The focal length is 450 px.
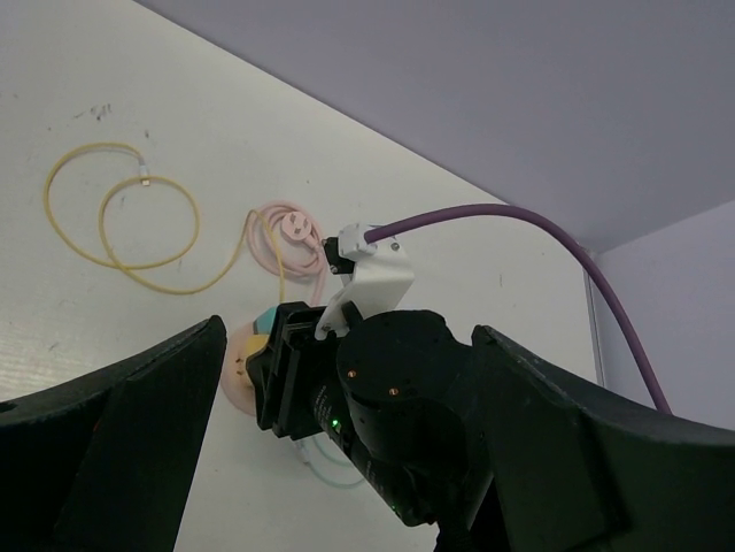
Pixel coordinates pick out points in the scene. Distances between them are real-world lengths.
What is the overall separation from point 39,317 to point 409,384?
36.5 cm

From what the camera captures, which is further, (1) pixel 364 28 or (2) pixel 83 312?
(1) pixel 364 28

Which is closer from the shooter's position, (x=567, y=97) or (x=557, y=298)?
(x=567, y=97)

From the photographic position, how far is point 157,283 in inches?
17.89

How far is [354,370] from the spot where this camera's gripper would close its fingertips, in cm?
5.9

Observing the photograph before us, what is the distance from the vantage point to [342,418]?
27.0cm

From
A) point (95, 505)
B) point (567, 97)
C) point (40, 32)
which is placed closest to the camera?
point (95, 505)

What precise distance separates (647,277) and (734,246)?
0.480ft

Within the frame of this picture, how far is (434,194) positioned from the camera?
0.731 meters

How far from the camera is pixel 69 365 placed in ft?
1.284

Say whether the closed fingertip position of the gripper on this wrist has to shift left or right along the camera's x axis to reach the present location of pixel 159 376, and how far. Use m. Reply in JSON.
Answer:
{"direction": "left", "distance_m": 0.042}

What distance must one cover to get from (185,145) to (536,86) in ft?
1.501

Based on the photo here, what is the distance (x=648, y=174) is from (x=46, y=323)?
84.5 cm

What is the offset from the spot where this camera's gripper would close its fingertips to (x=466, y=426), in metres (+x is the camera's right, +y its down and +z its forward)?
(0.047, 0.042, 0.034)

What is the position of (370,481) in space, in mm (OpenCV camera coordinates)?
(3, 115, 256)

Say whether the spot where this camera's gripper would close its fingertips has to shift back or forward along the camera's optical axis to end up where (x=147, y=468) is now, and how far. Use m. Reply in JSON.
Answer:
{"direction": "back", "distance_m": 0.051}

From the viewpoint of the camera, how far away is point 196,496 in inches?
16.20

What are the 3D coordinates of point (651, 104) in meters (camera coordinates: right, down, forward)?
(0.389, -0.237, 0.604)

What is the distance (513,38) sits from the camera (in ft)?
1.769

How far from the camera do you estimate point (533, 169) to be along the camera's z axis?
0.749 m

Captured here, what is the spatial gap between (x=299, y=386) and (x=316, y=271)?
0.275 m

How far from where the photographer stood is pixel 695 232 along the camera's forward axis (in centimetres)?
81.3

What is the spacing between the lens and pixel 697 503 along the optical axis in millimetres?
52

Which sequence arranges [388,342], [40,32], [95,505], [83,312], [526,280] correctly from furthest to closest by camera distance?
1. [526,280]
2. [40,32]
3. [83,312]
4. [388,342]
5. [95,505]

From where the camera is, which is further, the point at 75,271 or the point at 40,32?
the point at 40,32

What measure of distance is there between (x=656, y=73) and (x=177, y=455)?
26.82 inches

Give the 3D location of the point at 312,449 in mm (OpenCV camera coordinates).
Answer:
(-57, 184, 486)
